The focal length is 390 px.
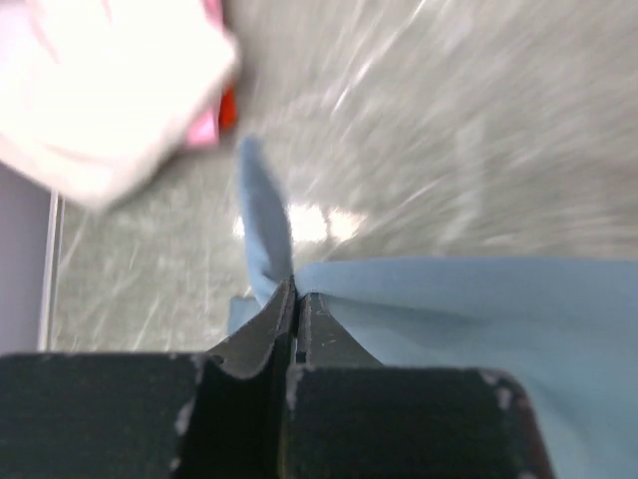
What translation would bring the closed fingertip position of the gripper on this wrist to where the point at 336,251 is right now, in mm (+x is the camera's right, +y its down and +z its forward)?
(26, -7, 277)

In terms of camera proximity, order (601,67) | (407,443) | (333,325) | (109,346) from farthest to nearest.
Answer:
(109,346)
(601,67)
(333,325)
(407,443)

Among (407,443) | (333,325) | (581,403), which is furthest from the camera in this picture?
(581,403)

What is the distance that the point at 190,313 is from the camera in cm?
44.6

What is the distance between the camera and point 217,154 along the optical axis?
445mm

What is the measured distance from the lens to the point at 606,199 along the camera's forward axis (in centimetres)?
39.3

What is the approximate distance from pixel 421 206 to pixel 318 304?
32.5cm

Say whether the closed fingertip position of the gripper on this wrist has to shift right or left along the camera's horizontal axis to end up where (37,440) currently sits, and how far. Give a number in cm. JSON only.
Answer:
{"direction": "left", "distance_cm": 1.6}

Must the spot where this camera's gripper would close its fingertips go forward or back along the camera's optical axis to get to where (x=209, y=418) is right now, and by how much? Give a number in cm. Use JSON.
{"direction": "back", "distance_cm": 11.0}

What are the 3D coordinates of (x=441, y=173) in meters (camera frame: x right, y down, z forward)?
(0.131, -0.073, 0.414)

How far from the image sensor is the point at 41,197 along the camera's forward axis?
19.14 inches

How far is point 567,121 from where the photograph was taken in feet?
1.31

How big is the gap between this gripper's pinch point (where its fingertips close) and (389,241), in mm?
283

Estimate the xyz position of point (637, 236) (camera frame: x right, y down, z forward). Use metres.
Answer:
(0.322, -0.006, 0.389)

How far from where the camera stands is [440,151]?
41.4cm

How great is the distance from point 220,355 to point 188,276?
1.284 feet

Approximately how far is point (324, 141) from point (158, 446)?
421 mm

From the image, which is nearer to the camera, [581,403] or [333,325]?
[333,325]

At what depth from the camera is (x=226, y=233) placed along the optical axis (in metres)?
0.44

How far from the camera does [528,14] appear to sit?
1.332 feet

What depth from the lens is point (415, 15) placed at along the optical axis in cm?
42.1

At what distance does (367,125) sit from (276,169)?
0.11 m

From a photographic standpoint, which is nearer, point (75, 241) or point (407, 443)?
point (407, 443)

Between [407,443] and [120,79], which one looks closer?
[407,443]

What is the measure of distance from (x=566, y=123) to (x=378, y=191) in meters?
0.20

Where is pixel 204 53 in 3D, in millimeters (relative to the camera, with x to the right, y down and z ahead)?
(-108, -180, 370)

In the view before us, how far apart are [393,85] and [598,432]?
397 millimetres
